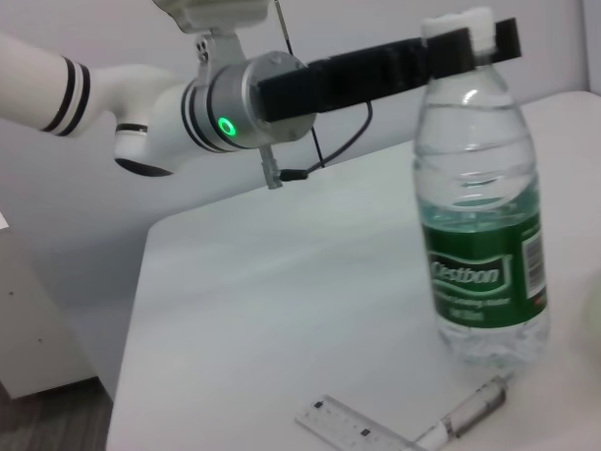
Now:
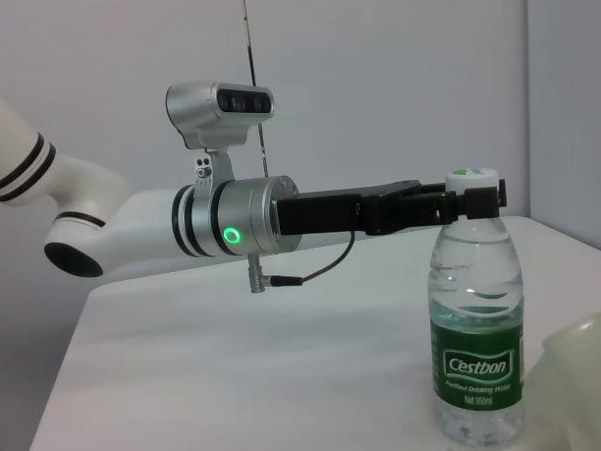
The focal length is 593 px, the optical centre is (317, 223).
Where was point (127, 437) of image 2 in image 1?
[200, 382]
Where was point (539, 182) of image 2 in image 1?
[598, 53]
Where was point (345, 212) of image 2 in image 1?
moved
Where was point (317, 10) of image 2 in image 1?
out of view
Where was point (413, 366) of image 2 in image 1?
hidden
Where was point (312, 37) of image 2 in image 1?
out of view
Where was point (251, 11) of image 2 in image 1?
out of view
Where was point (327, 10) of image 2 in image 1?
out of view
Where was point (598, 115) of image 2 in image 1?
out of view
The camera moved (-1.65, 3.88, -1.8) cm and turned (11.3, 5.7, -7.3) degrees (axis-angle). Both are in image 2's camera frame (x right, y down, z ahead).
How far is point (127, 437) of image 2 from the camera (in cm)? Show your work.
Same point in image 1: (200, 382)
Lens distortion: small
Corrected for the turn = (200, 382) rotated by (-11.3, -5.7, 7.3) degrees = (96, 500)
Disparity in y = 500 - 437 = 63 px
Pixels from centre = 500 - 223 = 277 px
Depth = (focal length * move down - pixels from centre * move ahead) / disparity = (593 * 3.88 - 277 * (-1.8)) / 63 = (2300.84 - (-498.6)) / 63 = 2799.44 / 63 = 44.4 cm
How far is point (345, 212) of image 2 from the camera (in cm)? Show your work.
Same point in image 1: it moved, so can't triangulate
Depth ~ 40.1 cm
